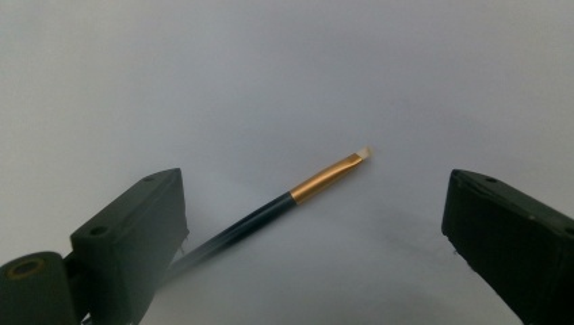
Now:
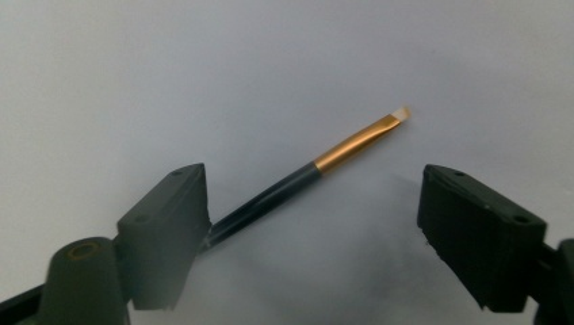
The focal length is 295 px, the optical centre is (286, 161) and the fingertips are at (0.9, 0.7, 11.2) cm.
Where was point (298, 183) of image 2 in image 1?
[274, 210]
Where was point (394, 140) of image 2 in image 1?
[359, 175]
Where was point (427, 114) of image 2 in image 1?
[387, 153]
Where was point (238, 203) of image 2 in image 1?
[217, 231]
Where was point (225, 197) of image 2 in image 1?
[204, 226]
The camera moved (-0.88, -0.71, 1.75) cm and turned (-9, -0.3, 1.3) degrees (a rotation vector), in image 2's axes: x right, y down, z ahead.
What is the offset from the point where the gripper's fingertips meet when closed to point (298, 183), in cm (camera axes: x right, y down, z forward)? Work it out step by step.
Same point in image 1: (274, 210)
Lens distortion: small
With the camera's turn undone = (274, 210) rotated by (9, 0.3, -1.3) degrees = (276, 163)
Disparity in x = 276 - 298 = -22 px
Pixels from centre = 276 - 286 = -10 px
Depth = (focal length * move right - pixels from centre * move ahead) / disparity = (295 * (-0.88) - (-10) * 1.75) / (-22) = (-259.6 - (-17.5)) / (-22) = -242.1 / (-22) = 11.0 cm
Right of the camera = (x - centre x) * depth / focal length = (298 - 286) * 11.0 / 295 = 0.4 cm
Down from the camera = (y - centre y) * depth / focal length = (183 - 161) * 11.0 / 295 = 0.8 cm
From the fingertips = (right, down, depth) - fingertips = (0.4, 0.8, 11.0) - (0.9, 0.7, 11.2) = (-0.5, 0.1, -0.2) cm
Between the fingers? yes
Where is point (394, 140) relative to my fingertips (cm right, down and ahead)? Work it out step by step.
Same point in image 1: (359, 175)
Lens distortion: small
With the camera's turn undone = (359, 175) rotated by (9, 0.3, -1.3) degrees = (361, 127)
Disparity in x = 361 - 394 = -33 px
Pixels from centre = 361 - 286 = 75 px
Depth = (focal length * move right - pixels from centre * move ahead) / disparity = (295 * (-0.88) - 75 * 1.75) / (-33) = (-259.6 - 131.25) / (-33) = -390.85 / (-33) = 11.8 cm
Right of the camera = (x - centre x) * depth / focal length = (394 - 286) * 11.8 / 295 = 4.3 cm
Down from the camera = (y - centre y) * depth / focal length = (140 - 161) * 11.8 / 295 = -0.8 cm
From the fingertips = (right, down, depth) - fingertips = (4.3, -0.8, 11.8) - (0.9, 0.7, 11.2) = (3.4, -1.5, 0.6) cm
Between the fingers? maybe
